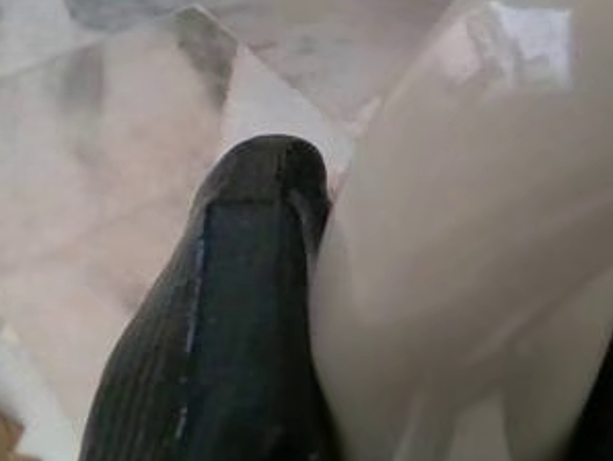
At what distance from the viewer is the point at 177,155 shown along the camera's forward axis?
1.067m

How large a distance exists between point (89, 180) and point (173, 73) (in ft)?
0.726

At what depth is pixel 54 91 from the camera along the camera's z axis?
3.705 ft

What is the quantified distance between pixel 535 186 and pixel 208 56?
45.37 inches

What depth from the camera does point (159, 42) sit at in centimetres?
120.4

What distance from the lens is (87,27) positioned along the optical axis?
1.216 m

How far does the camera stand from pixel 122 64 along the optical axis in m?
1.168

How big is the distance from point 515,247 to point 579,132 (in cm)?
1.3

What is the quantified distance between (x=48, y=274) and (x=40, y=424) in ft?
0.590

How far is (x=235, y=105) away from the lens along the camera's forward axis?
3.702 feet

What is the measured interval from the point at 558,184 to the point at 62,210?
38.56 inches

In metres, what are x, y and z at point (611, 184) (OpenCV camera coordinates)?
(0.026, -0.004, 0.072)

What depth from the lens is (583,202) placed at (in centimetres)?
7.4

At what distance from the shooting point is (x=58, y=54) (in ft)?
3.865

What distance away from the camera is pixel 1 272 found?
3.100 feet

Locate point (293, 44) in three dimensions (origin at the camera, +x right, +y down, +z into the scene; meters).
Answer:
(-0.019, -0.275, 1.214)

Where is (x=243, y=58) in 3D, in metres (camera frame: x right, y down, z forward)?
(-0.090, -0.248, 1.190)
